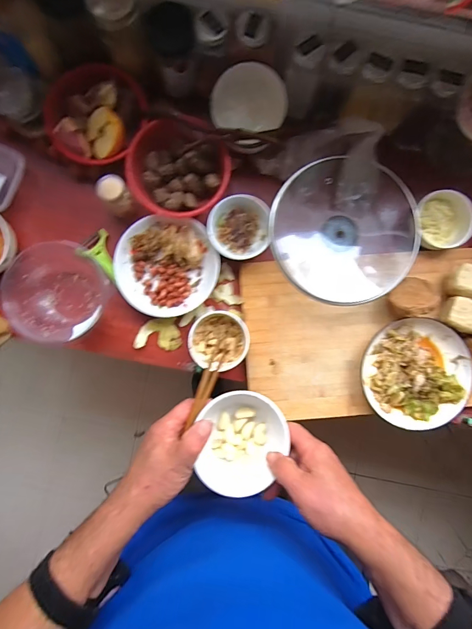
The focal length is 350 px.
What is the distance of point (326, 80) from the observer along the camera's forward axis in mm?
576

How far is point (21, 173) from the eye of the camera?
25.70 inches

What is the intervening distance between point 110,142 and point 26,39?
8.52 inches

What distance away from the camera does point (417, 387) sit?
620 millimetres

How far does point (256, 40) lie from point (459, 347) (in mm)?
635

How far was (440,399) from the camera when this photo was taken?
0.643 meters

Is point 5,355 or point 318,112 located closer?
point 318,112

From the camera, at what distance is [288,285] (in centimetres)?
65.1

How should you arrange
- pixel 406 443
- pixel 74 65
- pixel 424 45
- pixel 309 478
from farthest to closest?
pixel 406 443, pixel 74 65, pixel 424 45, pixel 309 478

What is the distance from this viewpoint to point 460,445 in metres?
1.432

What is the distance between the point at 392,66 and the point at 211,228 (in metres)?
0.391

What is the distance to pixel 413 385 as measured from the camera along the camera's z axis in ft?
2.042

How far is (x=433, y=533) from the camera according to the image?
1422mm

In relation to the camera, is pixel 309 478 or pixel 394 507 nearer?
pixel 309 478

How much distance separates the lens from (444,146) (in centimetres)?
67.7

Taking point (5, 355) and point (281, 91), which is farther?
point (5, 355)

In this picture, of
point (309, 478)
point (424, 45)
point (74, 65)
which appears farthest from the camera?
point (74, 65)

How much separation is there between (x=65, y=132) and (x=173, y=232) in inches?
9.89

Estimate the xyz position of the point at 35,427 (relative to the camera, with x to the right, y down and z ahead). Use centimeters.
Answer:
(-95.9, 54.1, 165.8)

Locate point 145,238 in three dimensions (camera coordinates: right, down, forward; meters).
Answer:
(-0.170, -0.143, 0.650)

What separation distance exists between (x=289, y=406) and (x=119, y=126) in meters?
0.592

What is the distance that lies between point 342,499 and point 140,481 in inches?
8.06

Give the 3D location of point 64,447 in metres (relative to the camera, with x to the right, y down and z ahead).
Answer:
(-0.869, 0.674, 1.752)
